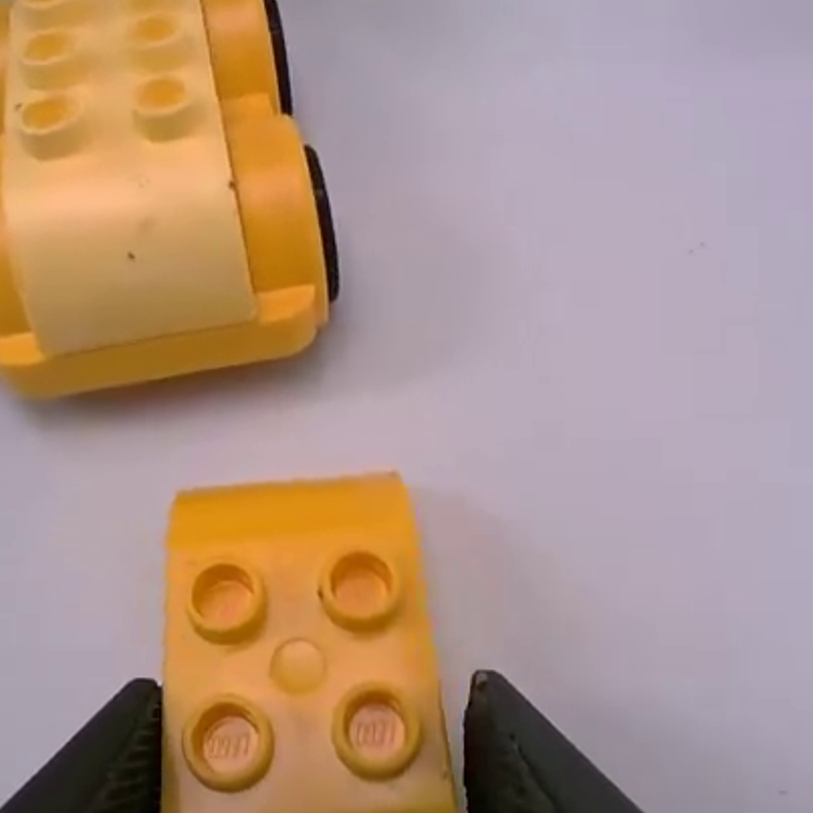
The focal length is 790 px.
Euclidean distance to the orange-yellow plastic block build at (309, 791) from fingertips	0.014 meters
